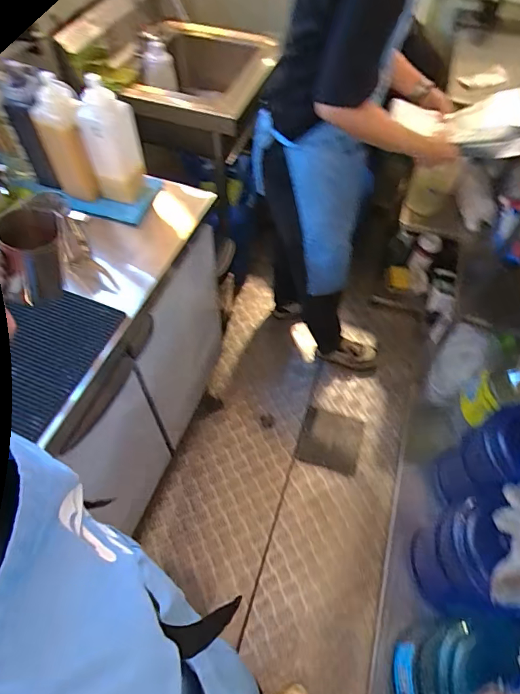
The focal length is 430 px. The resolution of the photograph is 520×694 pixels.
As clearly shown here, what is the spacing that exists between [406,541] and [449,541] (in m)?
0.321

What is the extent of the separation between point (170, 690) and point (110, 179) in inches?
33.79

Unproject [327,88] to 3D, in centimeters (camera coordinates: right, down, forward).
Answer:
(13.5, -51.4, 85.4)

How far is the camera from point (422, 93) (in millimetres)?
1057

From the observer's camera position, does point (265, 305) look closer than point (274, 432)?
No

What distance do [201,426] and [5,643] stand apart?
4.401ft

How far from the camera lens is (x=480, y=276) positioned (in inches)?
58.62

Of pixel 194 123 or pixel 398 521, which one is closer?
pixel 194 123

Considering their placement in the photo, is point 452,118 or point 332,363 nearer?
point 452,118

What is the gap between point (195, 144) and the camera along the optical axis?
1205 millimetres

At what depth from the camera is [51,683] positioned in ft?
0.592

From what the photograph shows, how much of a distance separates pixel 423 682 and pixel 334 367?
3.169ft

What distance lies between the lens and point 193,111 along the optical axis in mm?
1096

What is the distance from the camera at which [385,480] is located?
1.425 metres

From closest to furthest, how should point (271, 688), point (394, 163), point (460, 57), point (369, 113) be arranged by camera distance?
point (369, 113), point (271, 688), point (460, 57), point (394, 163)

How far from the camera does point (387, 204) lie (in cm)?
198.4

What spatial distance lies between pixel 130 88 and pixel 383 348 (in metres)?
1.244

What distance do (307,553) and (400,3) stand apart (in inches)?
54.99

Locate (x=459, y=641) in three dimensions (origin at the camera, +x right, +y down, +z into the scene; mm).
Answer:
(414, 612, 892)

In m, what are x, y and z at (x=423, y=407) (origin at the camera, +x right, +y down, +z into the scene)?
(0.608, 0.224, 1.596)

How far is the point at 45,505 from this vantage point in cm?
22.5

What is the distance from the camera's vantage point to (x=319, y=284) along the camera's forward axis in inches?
50.47

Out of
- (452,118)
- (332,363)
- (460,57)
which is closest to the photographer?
(452,118)
